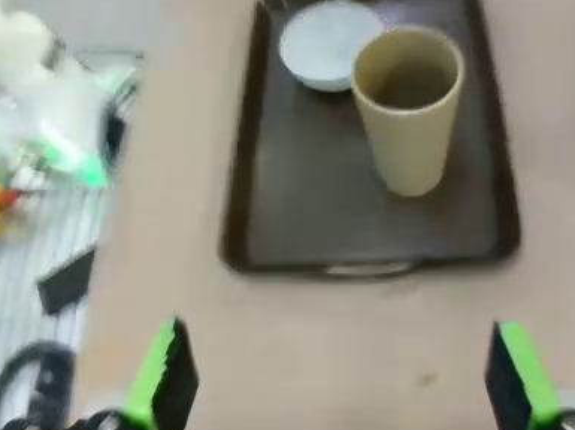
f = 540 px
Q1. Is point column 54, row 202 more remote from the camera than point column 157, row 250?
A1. Yes

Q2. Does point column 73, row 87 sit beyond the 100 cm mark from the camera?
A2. No

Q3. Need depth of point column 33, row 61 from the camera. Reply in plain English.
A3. It's 67.1 cm away.

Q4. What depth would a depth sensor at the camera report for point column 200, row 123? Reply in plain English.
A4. The depth is 63.3 cm.

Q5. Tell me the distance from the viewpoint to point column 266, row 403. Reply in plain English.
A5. Roughly 47.3 cm.

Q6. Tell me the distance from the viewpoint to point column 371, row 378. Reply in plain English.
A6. Its depth is about 46.0 cm.

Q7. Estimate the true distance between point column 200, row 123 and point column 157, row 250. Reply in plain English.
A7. Roughly 16.3 cm in a straight line.

